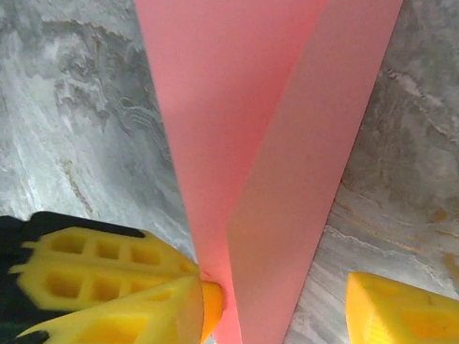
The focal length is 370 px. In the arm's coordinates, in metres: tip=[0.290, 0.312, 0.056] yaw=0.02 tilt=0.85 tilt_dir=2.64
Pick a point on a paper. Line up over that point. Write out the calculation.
Paper: at (266, 23)
Where the gripper would land: (354, 255)
Gap right in the image ≈ -0.031 m
Gap up in the image ≈ 0.081 m
Image right, in the arm's axes = (cos(yaw), sin(yaw)) = (cos(0.02), sin(0.02)) = (1.000, 0.020)
Image up, in the arm's axes = (-sin(yaw), cos(yaw)) = (-0.020, 1.000)
Move = gap right * image right + gap up * image up = -0.031 * (1.000, 0.020) + 0.081 * (-0.020, 1.000) = (-0.033, 0.080) m
Target = tip + move = (0.290, 0.312) + (-0.033, 0.080) = (0.257, 0.392) m
Length of the move = sqrt((-0.033)^2 + 0.080^2) = 0.087 m
Lined up before moving (within 0.02 m)? 0.087 >= 0.02, so no
